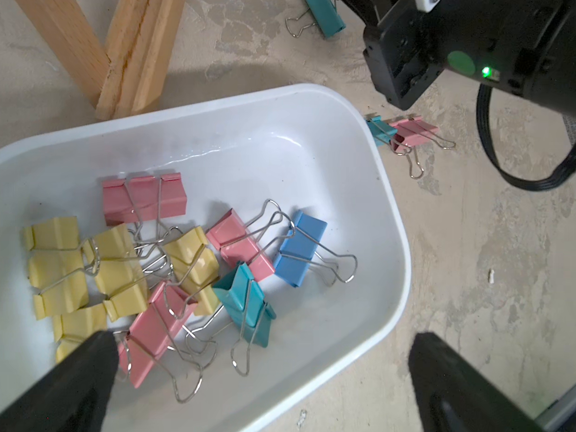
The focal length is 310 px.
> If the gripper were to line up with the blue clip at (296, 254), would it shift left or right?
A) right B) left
A
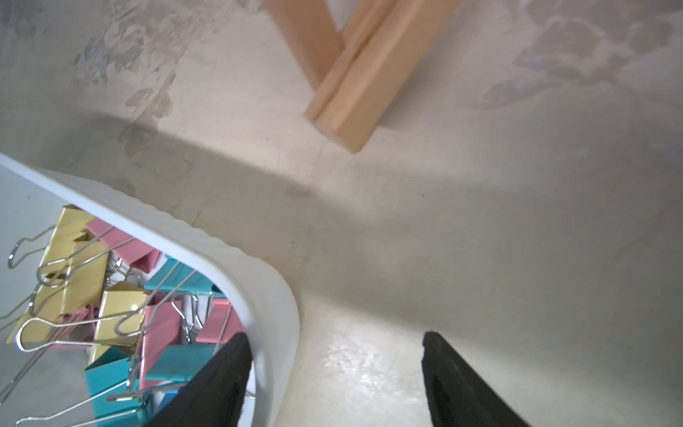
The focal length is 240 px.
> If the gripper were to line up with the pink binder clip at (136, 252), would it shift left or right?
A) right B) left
B
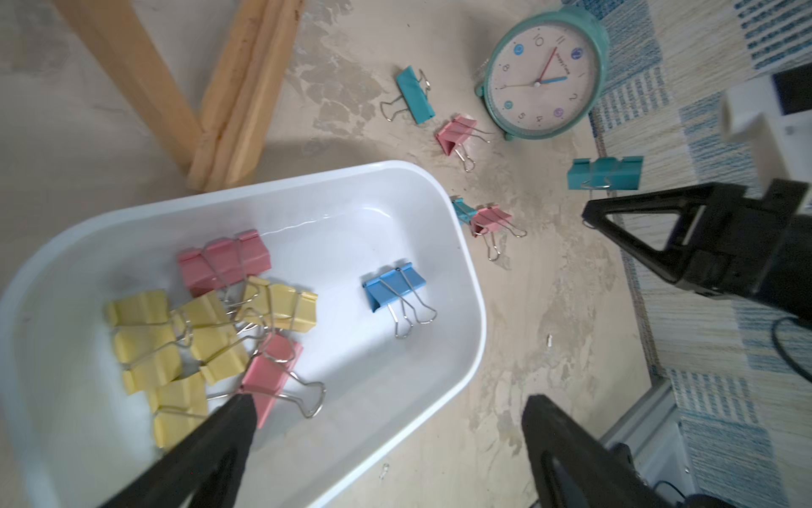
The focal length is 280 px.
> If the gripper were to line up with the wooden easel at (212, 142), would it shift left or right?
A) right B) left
B
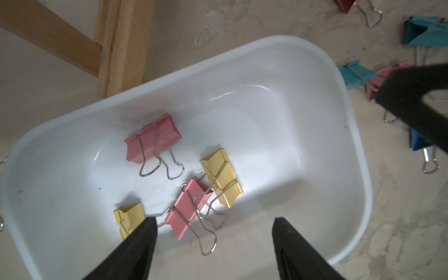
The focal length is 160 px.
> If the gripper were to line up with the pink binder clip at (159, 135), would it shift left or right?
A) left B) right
A
